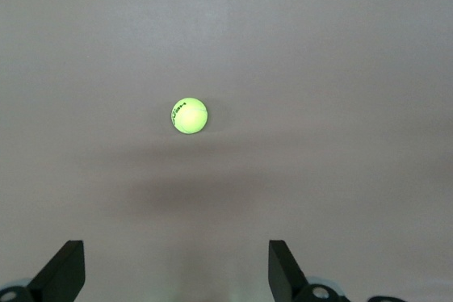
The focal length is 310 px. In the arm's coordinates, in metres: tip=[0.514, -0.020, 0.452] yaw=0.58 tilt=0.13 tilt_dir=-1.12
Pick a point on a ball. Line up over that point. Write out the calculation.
Ball: pixel (190, 111)
Spot straight below the gripper: (194, 113)
Error right in the picture ≈ -0.009 m
Error up in the picture ≈ 0.003 m
Picture right, in the arm's axes = (cos(yaw), sin(yaw)) = (cos(0.58), sin(0.58)) = (0.836, 0.548)
Picture up, in the arm's axes = (-sin(yaw), cos(yaw)) = (-0.548, 0.836)
Move = error right * picture right + error up * picture up = -0.009 * (0.836, 0.548) + 0.003 * (-0.548, 0.836) = (-0.009, -0.002) m
New position = tip + move = (0.514, -0.020) + (-0.009, -0.002) = (0.505, -0.022) m
Length of the move = sqrt((-0.009)^2 + (-0.002)^2) = 0.009 m
Already lined up (within 0.02 m)? 0.009 < 0.02, so yes
